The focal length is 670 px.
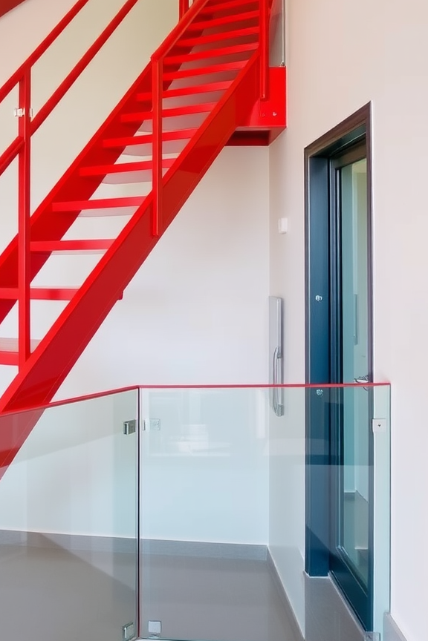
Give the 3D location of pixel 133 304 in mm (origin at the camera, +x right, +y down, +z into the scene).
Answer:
(-538, -111, 4422)

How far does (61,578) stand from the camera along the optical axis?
8.28 ft

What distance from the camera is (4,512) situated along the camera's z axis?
235cm

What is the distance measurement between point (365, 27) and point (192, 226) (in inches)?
79.1

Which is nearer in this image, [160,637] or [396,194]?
[396,194]

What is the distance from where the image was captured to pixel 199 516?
9.66 feet

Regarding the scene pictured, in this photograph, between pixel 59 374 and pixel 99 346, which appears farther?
pixel 99 346

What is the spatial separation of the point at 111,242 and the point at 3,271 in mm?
565

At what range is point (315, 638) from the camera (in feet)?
9.20

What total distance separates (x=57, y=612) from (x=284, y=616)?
93cm

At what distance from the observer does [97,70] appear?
14.0ft

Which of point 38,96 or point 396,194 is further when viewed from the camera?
point 38,96

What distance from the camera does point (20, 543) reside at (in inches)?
92.7

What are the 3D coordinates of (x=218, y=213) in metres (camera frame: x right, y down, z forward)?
(0.03, -0.72, 4.42)

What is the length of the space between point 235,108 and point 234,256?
3.90 ft

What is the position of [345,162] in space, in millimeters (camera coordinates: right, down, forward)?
(636, -771, 3224)

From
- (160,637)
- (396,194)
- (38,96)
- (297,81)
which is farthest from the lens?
(38,96)

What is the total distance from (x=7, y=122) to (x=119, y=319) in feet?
4.96

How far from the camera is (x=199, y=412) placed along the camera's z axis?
288 centimetres

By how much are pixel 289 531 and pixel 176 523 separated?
0.48 m

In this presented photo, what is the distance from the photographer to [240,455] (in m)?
2.90

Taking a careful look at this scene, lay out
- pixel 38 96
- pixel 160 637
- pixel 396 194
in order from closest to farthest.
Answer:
pixel 396 194 → pixel 160 637 → pixel 38 96

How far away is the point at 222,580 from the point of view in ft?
9.40
